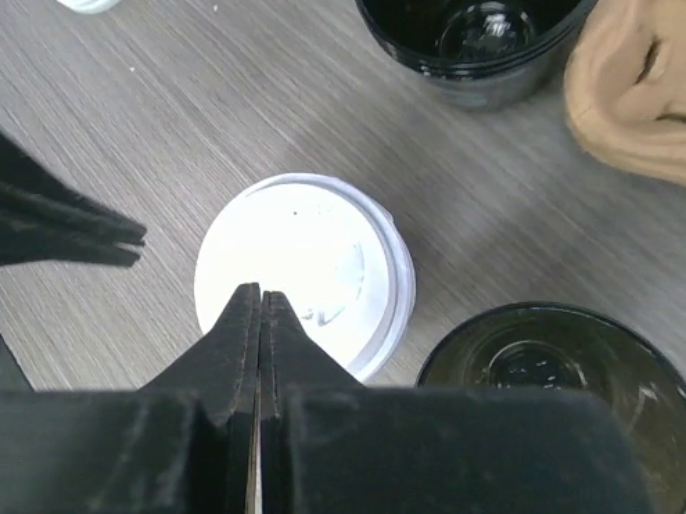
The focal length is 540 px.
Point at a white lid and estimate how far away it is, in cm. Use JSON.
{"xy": [305, 236], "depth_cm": 20.9}
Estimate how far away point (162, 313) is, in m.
0.355
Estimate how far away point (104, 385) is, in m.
0.368
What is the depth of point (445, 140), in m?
0.289
